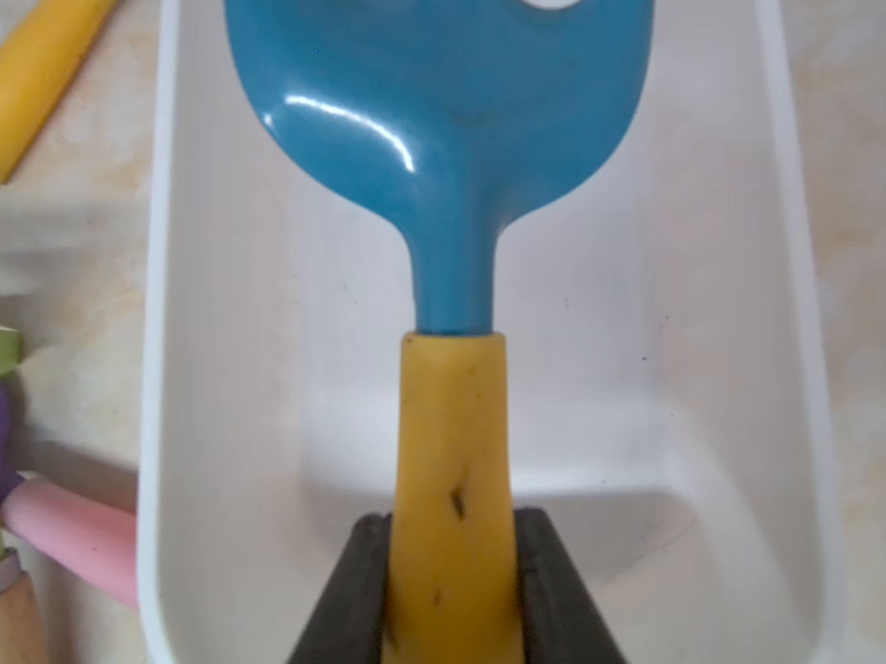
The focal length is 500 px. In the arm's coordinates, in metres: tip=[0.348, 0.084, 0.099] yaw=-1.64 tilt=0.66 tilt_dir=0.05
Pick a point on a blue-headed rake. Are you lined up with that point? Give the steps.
Blue-headed rake: pixel (440, 87)
Going straight down, the gripper lands at: (447, 554)
Error right in the image ≈ 0.000 m
Error up in the image ≈ 0.079 m
Image right, in the arm's axes = (cos(yaw), sin(yaw)) = (cos(-1.64), sin(-1.64)) = (-0.069, -0.998)
Image up, in the arm's axes = (-sin(yaw), cos(yaw)) = (0.998, -0.069)
Move = error right × image right + error up × image up = 0.000 × (-0.069, -0.998) + 0.079 × (0.998, -0.069) = (0.079, -0.005) m
Target = tip + move = (0.348, 0.084) + (0.079, -0.005) = (0.427, 0.079) m
Distance to move = √(0.079² + (-0.005)²) = 0.079 m
Lined up (within 0.02 m)? 0.079 ≥ 0.02, so no
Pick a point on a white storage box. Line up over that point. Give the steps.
White storage box: pixel (162, 293)
Going straight down, the gripper lands at: (447, 554)
Error right in the image ≈ -0.078 m
Error up in the image ≈ 0.050 m
Image right, in the arm's axes = (cos(yaw), sin(yaw)) = (cos(-1.64), sin(-1.64)) = (-0.069, -0.998)
Image up, in the arm's axes = (-sin(yaw), cos(yaw)) = (0.998, -0.069)
Move = error right × image right + error up × image up = -0.078 × (-0.069, -0.998) + 0.050 × (0.998, -0.069) = (0.055, 0.074) m
Target = tip + move = (0.348, 0.084) + (0.055, 0.074) = (0.403, 0.158) m
Distance to move = √(0.055² + 0.074²) = 0.092 m
Lined up before moving (within 0.02 m)? 0.092 ≥ 0.02, so no
